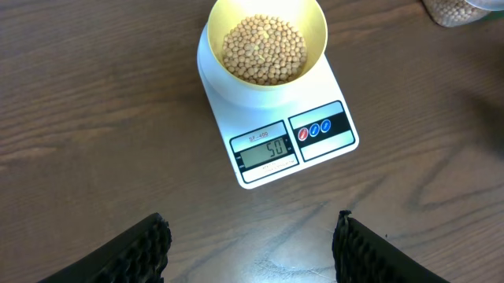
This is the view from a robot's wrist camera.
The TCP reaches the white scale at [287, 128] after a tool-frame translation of 3.9 cm to the right, 4.5 cm down and 20.4 cm forward.
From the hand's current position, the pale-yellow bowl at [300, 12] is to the right.
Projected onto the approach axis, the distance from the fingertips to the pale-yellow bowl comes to 24.1 cm.
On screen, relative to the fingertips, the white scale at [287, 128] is higher.
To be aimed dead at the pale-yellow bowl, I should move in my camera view up.
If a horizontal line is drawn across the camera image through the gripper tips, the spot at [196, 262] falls below it.
